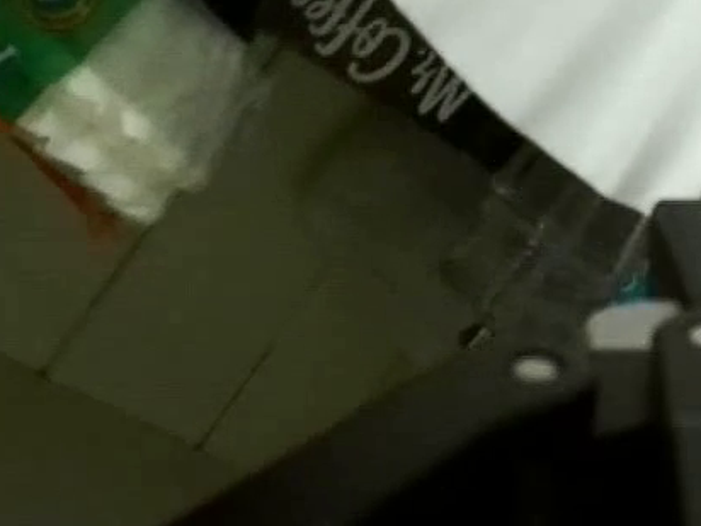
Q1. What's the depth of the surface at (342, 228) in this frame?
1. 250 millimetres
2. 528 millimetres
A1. 2. 528 millimetres

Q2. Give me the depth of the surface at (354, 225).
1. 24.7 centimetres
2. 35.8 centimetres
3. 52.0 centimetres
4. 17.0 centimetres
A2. 3. 52.0 centimetres

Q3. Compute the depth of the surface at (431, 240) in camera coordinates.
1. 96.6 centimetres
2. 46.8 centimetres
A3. 2. 46.8 centimetres

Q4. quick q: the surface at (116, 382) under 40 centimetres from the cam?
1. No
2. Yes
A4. 1. No

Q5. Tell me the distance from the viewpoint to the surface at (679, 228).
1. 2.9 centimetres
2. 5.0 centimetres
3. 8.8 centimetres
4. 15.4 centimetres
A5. 4. 15.4 centimetres

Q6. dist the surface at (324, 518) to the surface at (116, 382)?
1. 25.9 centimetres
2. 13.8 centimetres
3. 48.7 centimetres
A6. 3. 48.7 centimetres

